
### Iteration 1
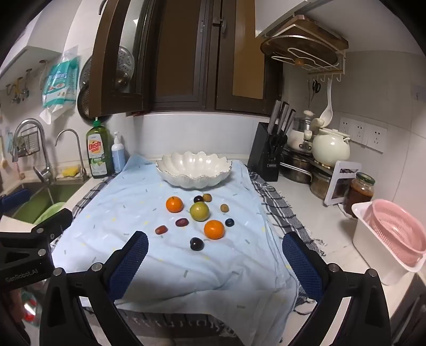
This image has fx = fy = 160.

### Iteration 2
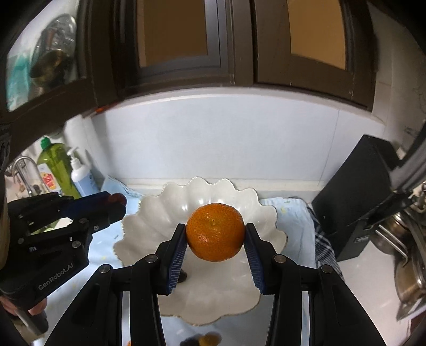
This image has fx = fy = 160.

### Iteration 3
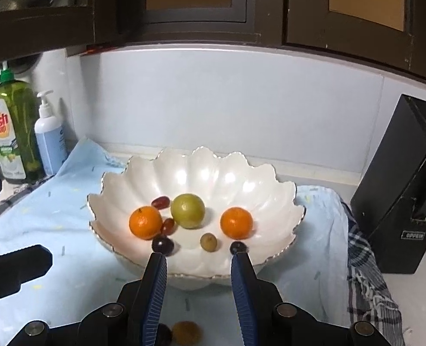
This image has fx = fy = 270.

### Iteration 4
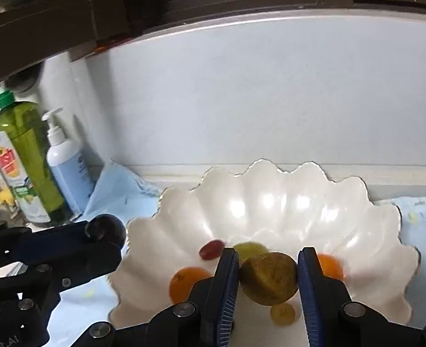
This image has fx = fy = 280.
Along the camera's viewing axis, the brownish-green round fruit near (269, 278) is 4.5 inches out.
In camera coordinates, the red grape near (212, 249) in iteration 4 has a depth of 12.2 inches.
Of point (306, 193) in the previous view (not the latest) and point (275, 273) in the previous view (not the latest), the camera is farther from point (306, 193) in the previous view (not the latest).
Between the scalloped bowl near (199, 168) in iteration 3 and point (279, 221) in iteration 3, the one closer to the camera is point (279, 221) in iteration 3.
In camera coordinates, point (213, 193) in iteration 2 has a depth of 13.6 inches.
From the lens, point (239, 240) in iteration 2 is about 4.1 inches away.
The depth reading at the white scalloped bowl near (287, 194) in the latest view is 13.1 inches.
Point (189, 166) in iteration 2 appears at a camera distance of 13.9 inches.
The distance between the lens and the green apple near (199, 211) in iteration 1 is 15.0 inches.
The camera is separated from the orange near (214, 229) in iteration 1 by 13.0 inches.
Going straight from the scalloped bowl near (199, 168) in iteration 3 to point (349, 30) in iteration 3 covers 14.7 inches.
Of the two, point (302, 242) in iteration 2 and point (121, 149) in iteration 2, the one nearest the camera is point (302, 242) in iteration 2.
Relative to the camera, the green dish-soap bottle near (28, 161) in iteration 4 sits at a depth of 15.5 inches.
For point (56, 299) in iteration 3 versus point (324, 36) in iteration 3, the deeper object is point (324, 36) in iteration 3.
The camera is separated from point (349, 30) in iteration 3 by 15.2 inches.
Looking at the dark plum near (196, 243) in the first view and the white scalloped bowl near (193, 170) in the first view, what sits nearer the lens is the dark plum.
